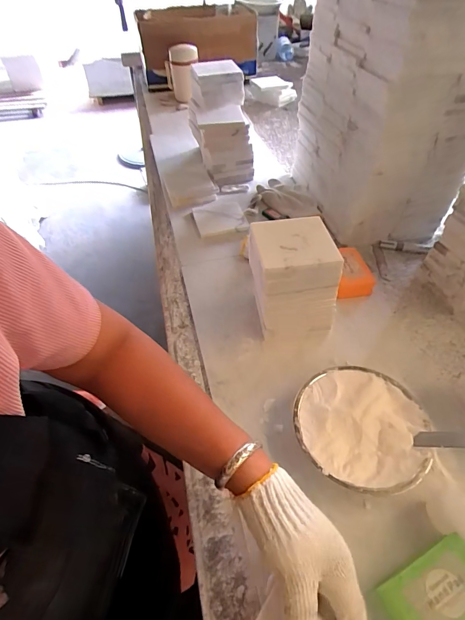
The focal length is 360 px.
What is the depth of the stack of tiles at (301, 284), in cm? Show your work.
Edge pixels: (298, 218), (298, 337)
True size ≈ 17.3 cm
Apparent size = 337 − 218 = 119 px
Depth = focal length × true size ÷ apparent size = 360 × 17.3 ÷ 119 = 52.3 cm
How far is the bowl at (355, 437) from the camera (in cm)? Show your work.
Edge pixels: (294, 428), (433, 428)
True size ≈ 16.4 cm
Apparent size = 433 − 294 = 139 px
Depth = focal length × true size ÷ apparent size = 360 × 16.4 ÷ 139 = 42.5 cm
